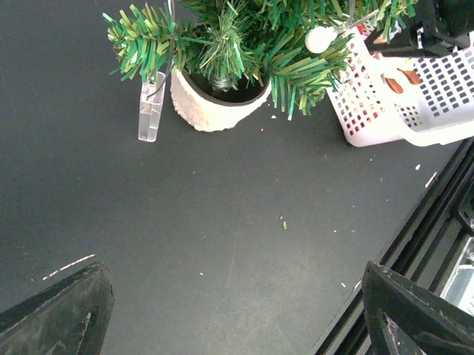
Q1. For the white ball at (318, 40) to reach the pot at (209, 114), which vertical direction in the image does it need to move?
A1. Down.

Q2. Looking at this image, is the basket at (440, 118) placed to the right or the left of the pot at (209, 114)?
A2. Right.

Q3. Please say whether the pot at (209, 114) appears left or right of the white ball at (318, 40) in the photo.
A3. Left.

